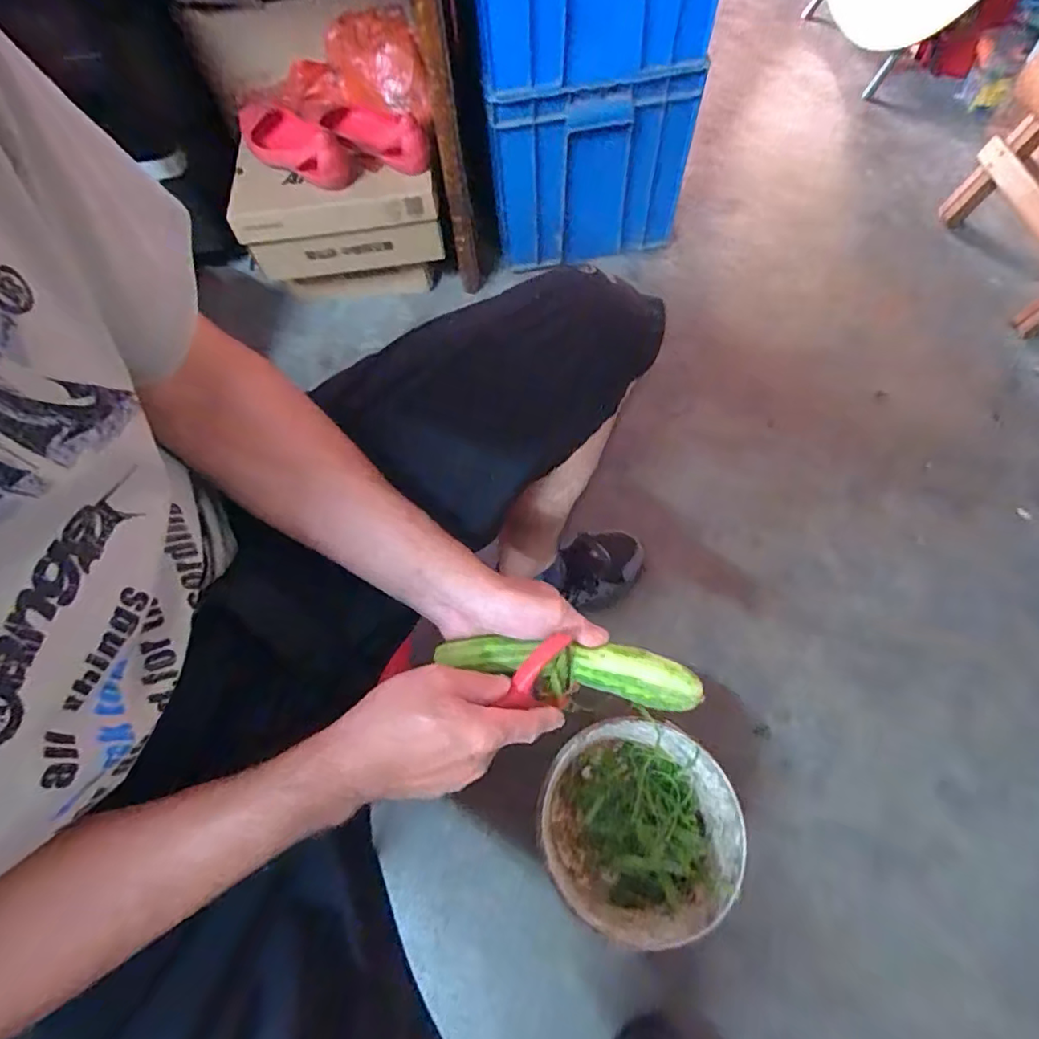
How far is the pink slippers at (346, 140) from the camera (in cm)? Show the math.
Edges: (243, 142), (429, 149)
Physical span ≈ 30.7 cm
Apparent span = sqrt((429 - 243)^2 + (149 - 142)^2) = 186 px
Focal length ≈ 560 px
Depth = focal length * physical span / apparent span = 560 * 30.7 / 186 = 92.4 cm
